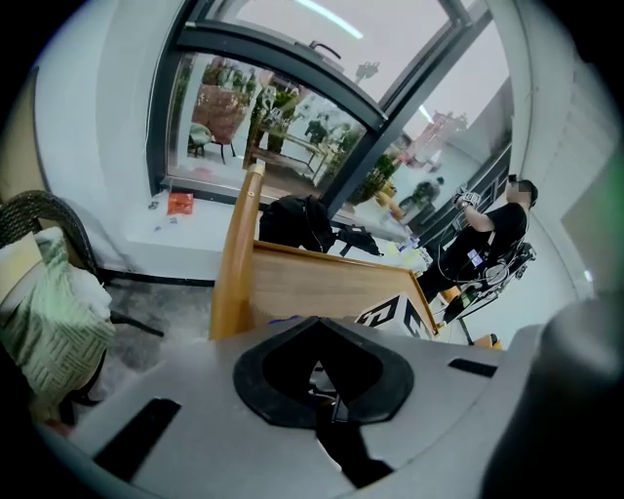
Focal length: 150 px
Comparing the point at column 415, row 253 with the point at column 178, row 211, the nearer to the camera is the point at column 178, row 211.
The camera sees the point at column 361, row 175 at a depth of 68.3 cm.
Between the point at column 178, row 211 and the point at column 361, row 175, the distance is 86.2 cm.
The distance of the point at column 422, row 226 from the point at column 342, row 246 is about 150.0 cm.
